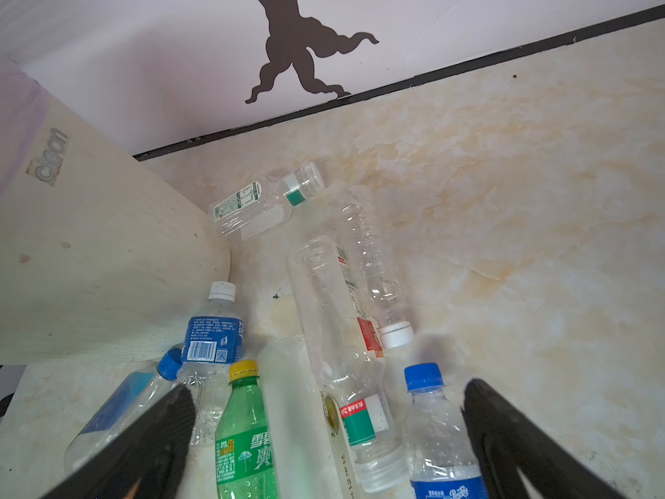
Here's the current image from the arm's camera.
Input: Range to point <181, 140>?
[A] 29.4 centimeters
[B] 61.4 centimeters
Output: B
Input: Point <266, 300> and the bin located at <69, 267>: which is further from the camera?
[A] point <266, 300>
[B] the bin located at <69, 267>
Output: A
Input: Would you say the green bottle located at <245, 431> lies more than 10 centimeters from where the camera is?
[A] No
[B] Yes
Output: B
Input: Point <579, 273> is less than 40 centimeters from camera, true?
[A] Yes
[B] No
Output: A
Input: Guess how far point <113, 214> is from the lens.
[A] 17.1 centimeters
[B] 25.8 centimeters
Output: B
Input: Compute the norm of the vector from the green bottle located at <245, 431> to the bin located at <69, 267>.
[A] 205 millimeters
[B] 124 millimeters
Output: A
